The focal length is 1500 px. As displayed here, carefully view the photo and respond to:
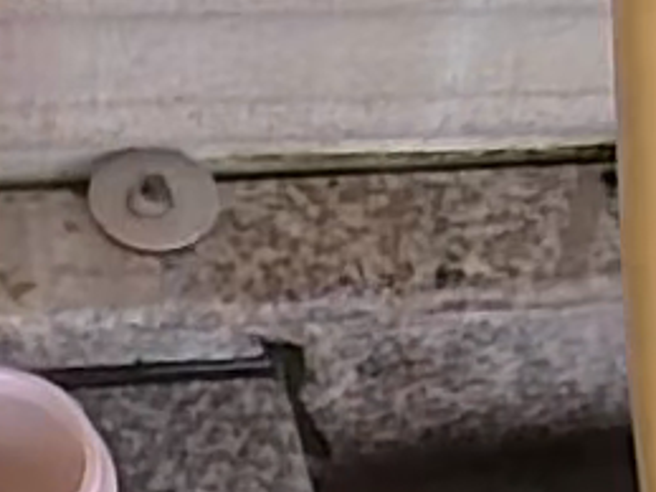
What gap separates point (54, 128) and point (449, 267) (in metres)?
0.152

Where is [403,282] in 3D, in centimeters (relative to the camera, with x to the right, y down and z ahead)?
(2.7, 1.3, 54.7)

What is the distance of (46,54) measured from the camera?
0.500 metres

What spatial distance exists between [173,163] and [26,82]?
2.79 inches

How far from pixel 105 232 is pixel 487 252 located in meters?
0.141

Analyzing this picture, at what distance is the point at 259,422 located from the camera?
2.044 ft

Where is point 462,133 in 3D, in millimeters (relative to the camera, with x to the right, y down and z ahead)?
(50, -42, 570)

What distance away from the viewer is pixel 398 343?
0.657 metres

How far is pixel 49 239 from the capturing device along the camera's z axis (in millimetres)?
531

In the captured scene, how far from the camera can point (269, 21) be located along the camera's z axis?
1.661ft

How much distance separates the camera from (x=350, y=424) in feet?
2.288

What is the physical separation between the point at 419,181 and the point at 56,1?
16.8cm

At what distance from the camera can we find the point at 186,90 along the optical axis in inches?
20.68

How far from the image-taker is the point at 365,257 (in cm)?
55.1

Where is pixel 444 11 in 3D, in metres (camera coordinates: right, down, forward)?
(0.039, -0.079, 0.512)

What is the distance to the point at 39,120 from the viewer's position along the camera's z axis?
51.9 centimetres

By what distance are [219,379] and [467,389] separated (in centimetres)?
12.5
